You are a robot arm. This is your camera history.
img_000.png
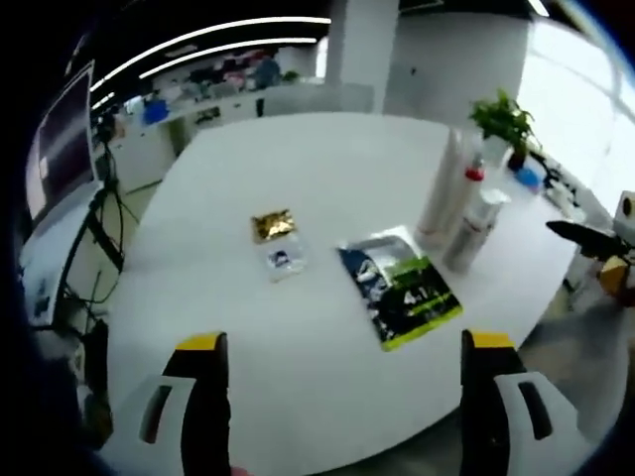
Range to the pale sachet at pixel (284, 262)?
The pale sachet at pixel (284, 262) is at a depth of 26.1 cm.
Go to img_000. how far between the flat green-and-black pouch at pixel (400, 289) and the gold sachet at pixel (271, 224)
The distance of the flat green-and-black pouch at pixel (400, 289) from the gold sachet at pixel (271, 224) is about 20.5 cm.
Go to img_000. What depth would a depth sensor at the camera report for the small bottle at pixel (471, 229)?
The small bottle at pixel (471, 229) lies at roughly 21.7 cm from the camera.
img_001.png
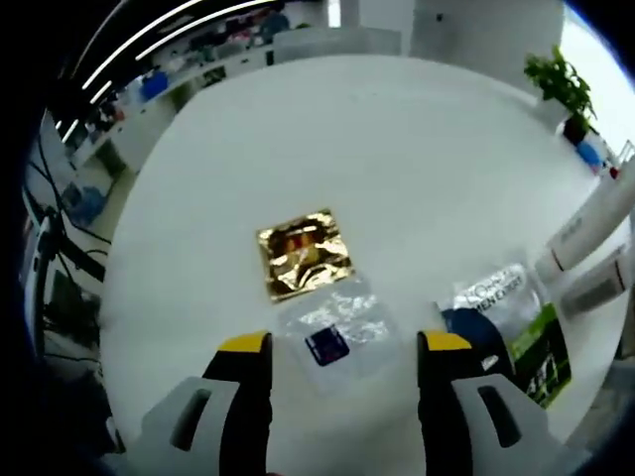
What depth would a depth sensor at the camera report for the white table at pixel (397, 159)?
The distance from the camera to the white table at pixel (397, 159) is 20.9 cm.
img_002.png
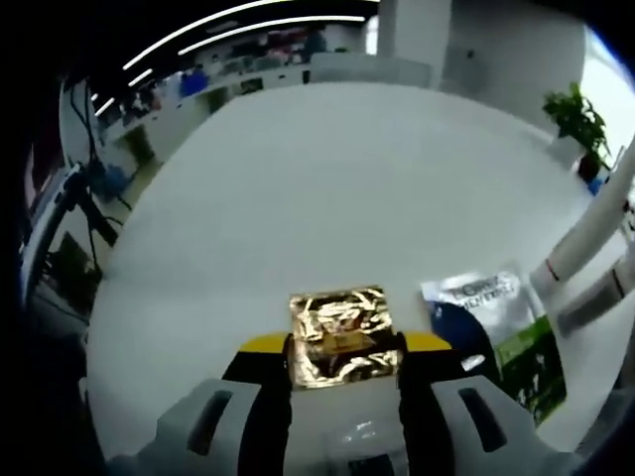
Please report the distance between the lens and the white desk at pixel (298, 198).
The camera sees the white desk at pixel (298, 198) at a depth of 20.3 cm.
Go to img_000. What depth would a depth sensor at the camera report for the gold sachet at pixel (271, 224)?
The distance from the camera to the gold sachet at pixel (271, 224) is 30.8 cm.
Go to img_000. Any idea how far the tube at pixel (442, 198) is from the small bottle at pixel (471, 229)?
The distance separating the tube at pixel (442, 198) and the small bottle at pixel (471, 229) is roughly 5.3 cm.
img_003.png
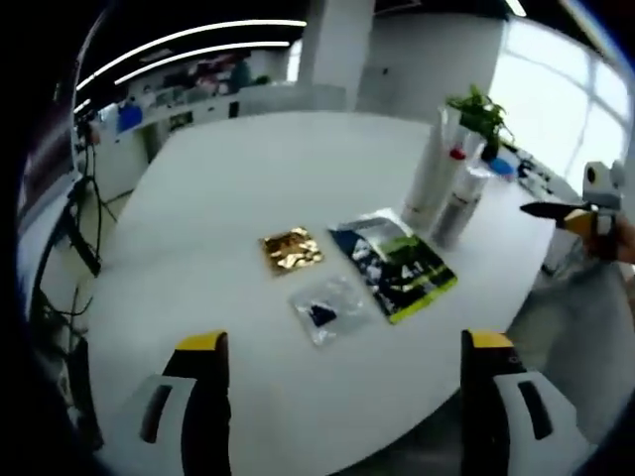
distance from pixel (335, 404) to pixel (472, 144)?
The distance from pixel (335, 404) to pixel (472, 144) is 112.0 cm.
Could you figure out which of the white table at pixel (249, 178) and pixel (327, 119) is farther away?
Of the pair the white table at pixel (249, 178) and pixel (327, 119), the one farther out is pixel (327, 119).
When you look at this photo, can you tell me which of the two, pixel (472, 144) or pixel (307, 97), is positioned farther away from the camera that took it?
Of the two, pixel (472, 144) and pixel (307, 97), the farther is pixel (307, 97).
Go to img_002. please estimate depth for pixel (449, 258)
Pixel (449, 258) has a depth from the camera of 15.7 cm.
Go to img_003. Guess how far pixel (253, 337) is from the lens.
Pixel (253, 337) appears at a camera distance of 16.5 cm.
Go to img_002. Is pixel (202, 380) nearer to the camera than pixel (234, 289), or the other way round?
Looking at pixel (234, 289) and pixel (202, 380), the camera sits closer to pixel (202, 380).
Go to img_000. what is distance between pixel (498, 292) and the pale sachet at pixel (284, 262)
The real-world distance between pixel (498, 292) and the pale sachet at pixel (284, 262) is approximately 31.8 cm.
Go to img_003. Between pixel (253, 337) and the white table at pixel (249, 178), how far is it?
In the real scene, the white table at pixel (249, 178) and pixel (253, 337) are separated by 29.5 cm, point to point.
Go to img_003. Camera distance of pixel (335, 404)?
The z-distance from the camera to pixel (335, 404) is 13.3 cm.
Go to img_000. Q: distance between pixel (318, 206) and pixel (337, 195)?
In the real scene, pixel (318, 206) and pixel (337, 195) are separated by 4.8 cm, point to point.
